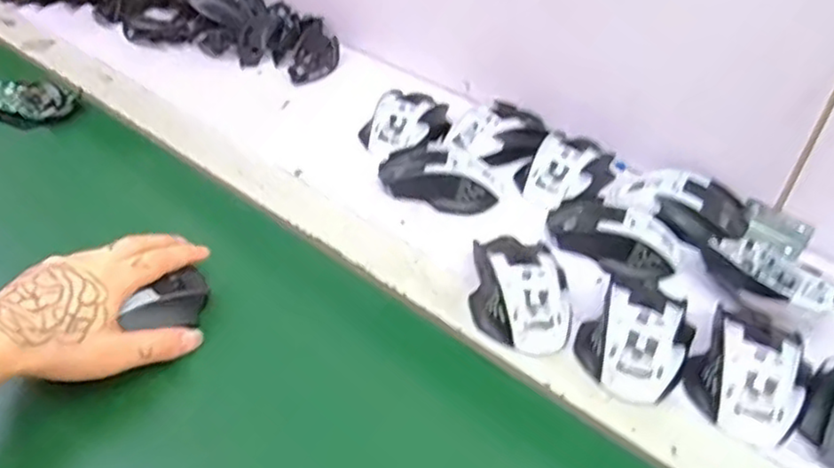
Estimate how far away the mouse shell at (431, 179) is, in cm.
63.0
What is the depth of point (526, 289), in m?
0.504
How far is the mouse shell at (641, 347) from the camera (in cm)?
48.4
